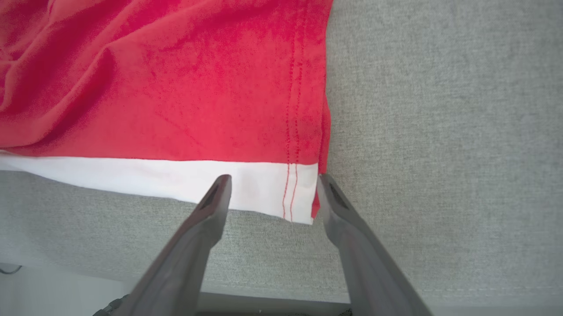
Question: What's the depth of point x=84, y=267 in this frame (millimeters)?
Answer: 174 millimeters

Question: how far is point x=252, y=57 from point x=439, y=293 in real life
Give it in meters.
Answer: 0.174 meters

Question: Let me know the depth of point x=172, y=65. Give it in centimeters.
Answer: 13.1 centimeters

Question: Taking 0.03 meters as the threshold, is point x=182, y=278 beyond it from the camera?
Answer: yes

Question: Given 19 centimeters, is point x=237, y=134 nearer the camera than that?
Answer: yes

